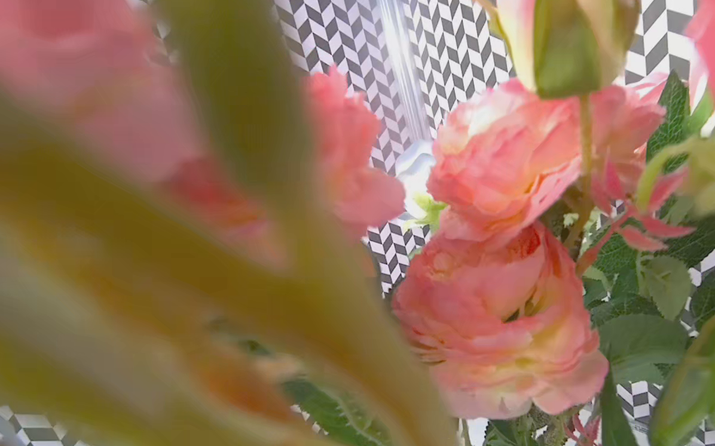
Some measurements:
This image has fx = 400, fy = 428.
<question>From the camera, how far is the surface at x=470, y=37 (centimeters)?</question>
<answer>approx. 61.7 centimeters</answer>
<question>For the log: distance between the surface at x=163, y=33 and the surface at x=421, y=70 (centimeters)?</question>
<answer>approx. 73.5 centimeters</answer>
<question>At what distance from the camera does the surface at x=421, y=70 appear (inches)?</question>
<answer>approx. 29.2 inches</answer>
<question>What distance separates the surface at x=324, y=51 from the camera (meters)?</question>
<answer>approx. 0.728 meters</answer>
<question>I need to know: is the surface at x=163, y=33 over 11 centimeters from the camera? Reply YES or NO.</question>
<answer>NO</answer>
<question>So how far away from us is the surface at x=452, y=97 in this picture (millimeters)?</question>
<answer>approx. 694 millimeters</answer>
